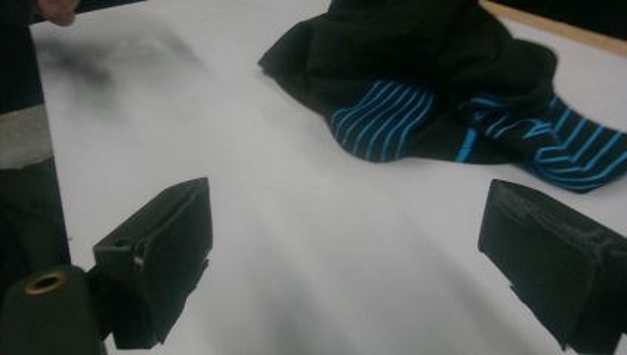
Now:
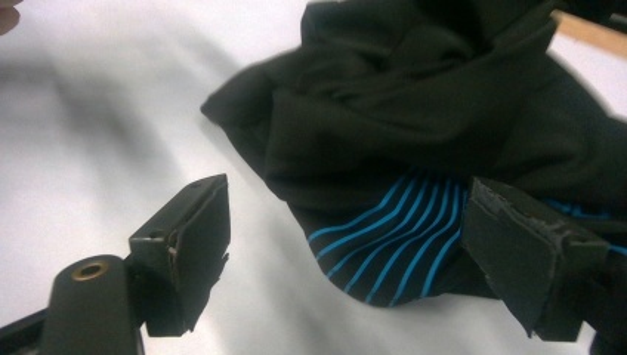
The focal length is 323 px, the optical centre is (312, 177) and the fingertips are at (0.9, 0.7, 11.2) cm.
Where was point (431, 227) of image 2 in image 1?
[406, 105]
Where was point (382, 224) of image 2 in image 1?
[374, 100]
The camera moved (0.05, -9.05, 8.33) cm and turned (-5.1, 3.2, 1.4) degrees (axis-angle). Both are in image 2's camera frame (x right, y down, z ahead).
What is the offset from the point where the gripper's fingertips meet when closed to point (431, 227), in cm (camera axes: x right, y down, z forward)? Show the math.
Same point in image 1: (406, 105)
Lens distortion: small
With the camera's turn undone = (406, 105) rotated by (5.1, -3.2, -1.4) degrees = (387, 73)
Shift in y = 73 - 227 = -154 px
Pixels from centre = 73 - 177 = -104 px
Depth = (focal length · move down - pixels from centre · move ahead) / shift = (323 · (-9.05) - (-104) · 8.33) / (-154) = (-2923.15 - (-866.32)) / (-154) = -2056.83 / (-154) = 13.4 cm
Right of the camera = (x - centre x) · depth / focal length = (431 - 312) · 13.4 / 323 = 4.9 cm
Down from the camera = (y - centre y) · depth / focal length = (227 - 177) · 13.4 / 323 = 2.1 cm
Offset = (right, down, depth) - fingertips = (4.9, 2.1, 13.4) - (0.9, 0.7, 11.2) = (4.0, 1.4, 2.2) cm
Between the fingers? no
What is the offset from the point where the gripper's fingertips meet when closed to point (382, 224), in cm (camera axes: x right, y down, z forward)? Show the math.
Same point in image 1: (374, 100)
Lens distortion: small
With the camera's turn undone = (374, 100) rotated by (5.1, -3.2, -1.4) degrees = (355, 68)
Shift in y = 68 - 224 = -156 px
Pixels from centre = 68 - 177 = -109 px
Depth = (focal length · move down - pixels from centre · move ahead) / shift = (323 · (-9.05) - (-109) · 8.33) / (-156) = (-2923.15 - (-907.97)) / (-156) = -2015.18 / (-156) = 12.9 cm
Right of the camera = (x - centre x) · depth / focal length = (382 - 312) · 12.9 / 323 = 2.8 cm
Down from the camera = (y - centre y) · depth / focal length = (224 - 177) · 12.9 / 323 = 1.9 cm
Offset = (right, down, depth) - fingertips = (2.8, 1.9, 12.9) - (0.9, 0.7, 11.2) = (1.9, 1.2, 1.7) cm
Between the fingers? maybe
